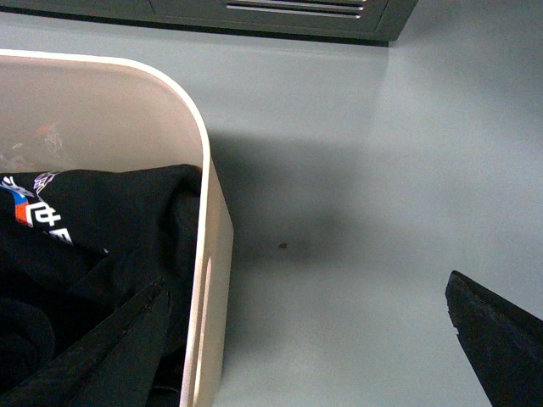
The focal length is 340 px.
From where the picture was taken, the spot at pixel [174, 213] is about 22 cm away.
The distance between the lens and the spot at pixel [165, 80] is 16 cm.
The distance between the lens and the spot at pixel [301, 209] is 38 cm.
